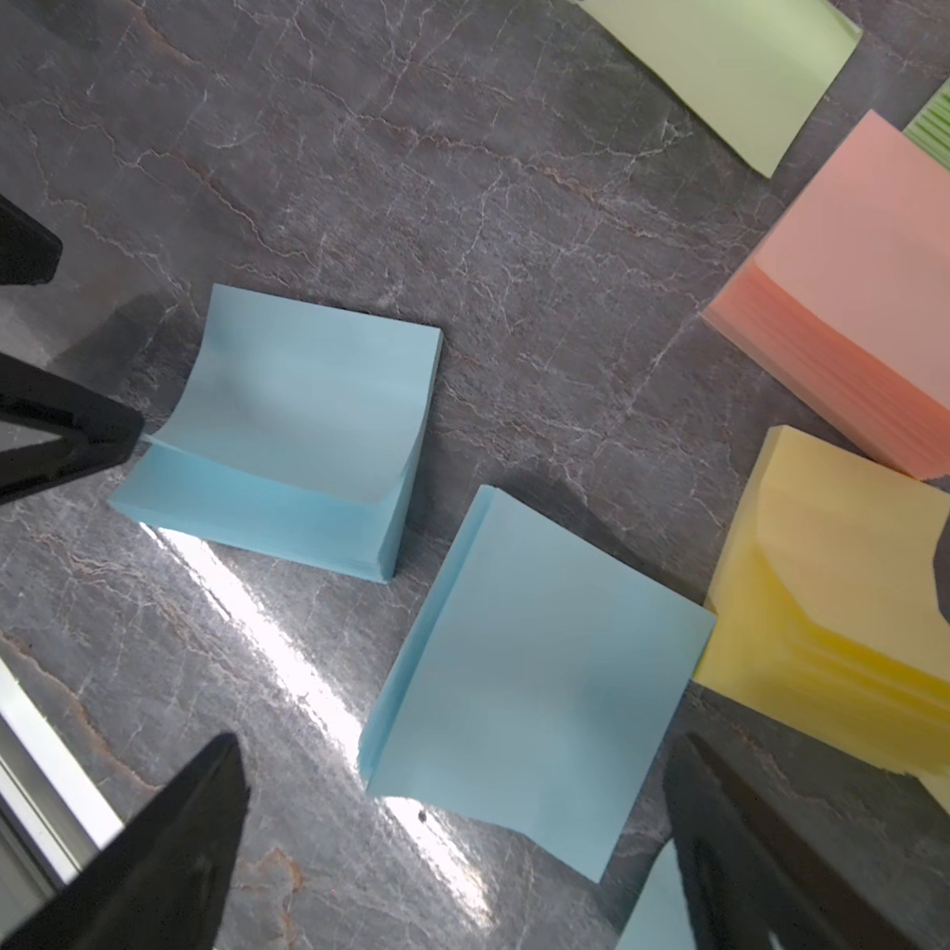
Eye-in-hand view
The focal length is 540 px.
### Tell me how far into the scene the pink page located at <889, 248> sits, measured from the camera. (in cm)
16.5 cm

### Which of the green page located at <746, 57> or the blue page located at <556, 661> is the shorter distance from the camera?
The blue page

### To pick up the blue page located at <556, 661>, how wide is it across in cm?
7.9 cm

